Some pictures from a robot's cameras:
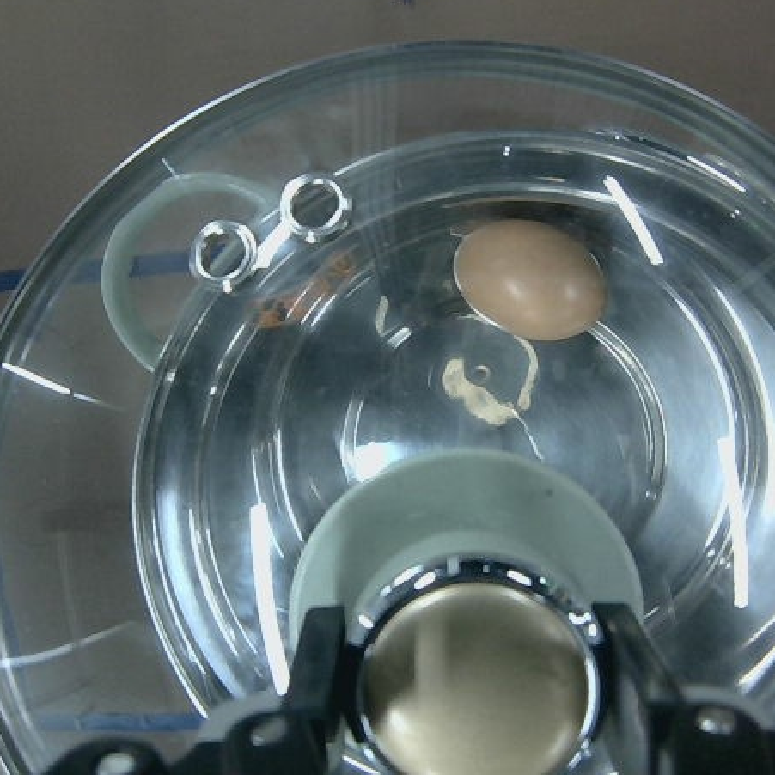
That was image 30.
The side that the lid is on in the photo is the left.
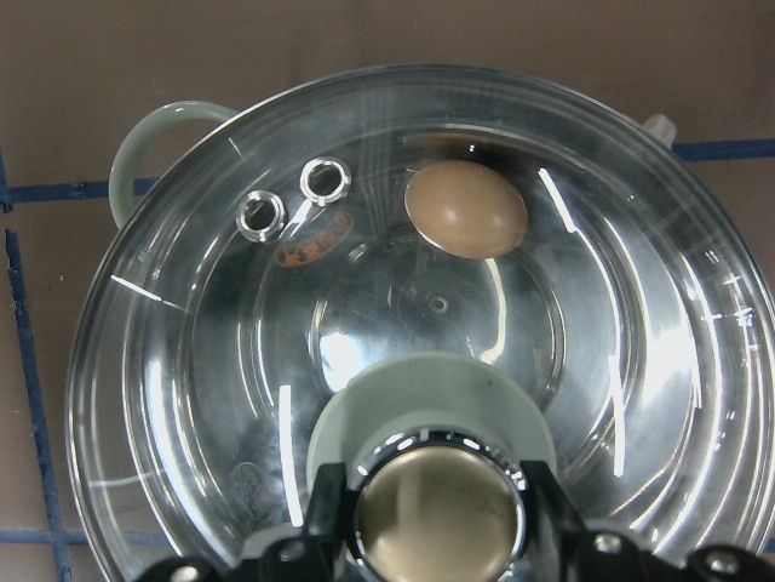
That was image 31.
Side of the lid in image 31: left.
